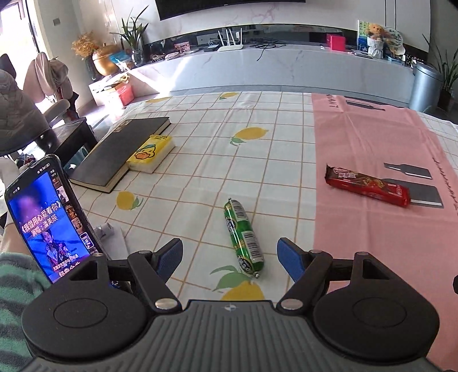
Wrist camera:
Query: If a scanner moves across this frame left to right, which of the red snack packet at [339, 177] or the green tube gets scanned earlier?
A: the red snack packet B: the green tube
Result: B
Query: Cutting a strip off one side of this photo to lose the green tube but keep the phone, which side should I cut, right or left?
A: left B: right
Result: B
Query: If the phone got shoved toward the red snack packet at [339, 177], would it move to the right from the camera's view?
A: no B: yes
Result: B
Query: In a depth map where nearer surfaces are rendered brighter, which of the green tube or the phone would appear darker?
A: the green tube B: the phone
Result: A
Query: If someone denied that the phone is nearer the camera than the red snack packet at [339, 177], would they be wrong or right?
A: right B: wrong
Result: B
